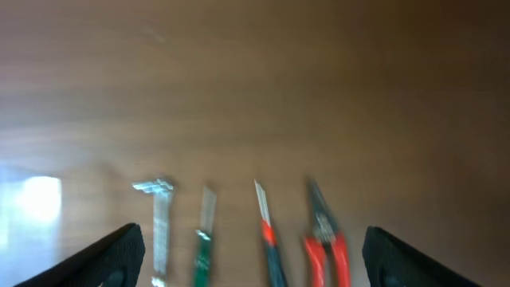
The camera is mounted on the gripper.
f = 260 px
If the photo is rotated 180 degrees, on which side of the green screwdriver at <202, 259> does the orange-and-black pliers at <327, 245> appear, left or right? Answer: left
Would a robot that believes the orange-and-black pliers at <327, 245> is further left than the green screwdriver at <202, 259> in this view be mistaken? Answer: yes
